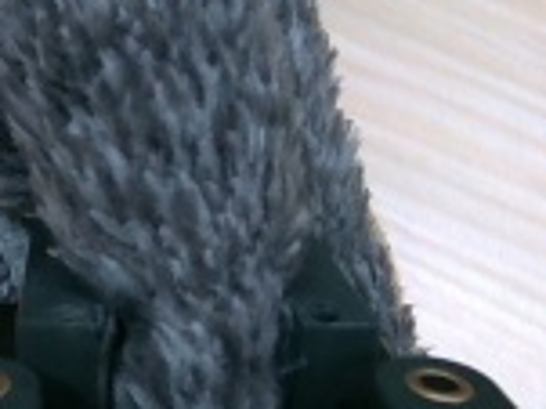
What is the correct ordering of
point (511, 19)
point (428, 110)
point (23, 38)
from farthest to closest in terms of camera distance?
1. point (511, 19)
2. point (428, 110)
3. point (23, 38)

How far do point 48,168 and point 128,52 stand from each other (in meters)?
0.014

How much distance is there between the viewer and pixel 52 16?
7.0 cm

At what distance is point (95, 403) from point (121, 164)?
0.075 ft

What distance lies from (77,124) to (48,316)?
0.018 metres

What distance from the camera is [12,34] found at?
71 millimetres

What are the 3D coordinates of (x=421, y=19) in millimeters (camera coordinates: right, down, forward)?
(48, -63, 288)

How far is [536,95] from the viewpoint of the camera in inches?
11.17

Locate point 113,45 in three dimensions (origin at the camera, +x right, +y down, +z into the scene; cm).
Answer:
(-1.4, -1.4, 7.0)

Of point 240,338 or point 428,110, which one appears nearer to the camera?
point 240,338

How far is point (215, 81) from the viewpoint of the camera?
72 millimetres

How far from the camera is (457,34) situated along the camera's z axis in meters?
0.288

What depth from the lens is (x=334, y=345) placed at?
76mm

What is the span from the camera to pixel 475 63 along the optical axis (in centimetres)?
28.5

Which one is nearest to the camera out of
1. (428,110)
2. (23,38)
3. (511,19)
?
(23,38)

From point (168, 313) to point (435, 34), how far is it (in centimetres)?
23.3

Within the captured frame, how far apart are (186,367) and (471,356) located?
176 millimetres

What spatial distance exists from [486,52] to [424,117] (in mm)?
37

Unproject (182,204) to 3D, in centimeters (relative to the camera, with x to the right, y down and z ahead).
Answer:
(-0.8, 0.0, 7.2)

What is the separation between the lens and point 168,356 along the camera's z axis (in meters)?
0.072

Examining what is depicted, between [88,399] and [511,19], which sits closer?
[88,399]

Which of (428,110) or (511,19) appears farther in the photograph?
(511,19)

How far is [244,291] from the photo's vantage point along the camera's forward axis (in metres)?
0.075
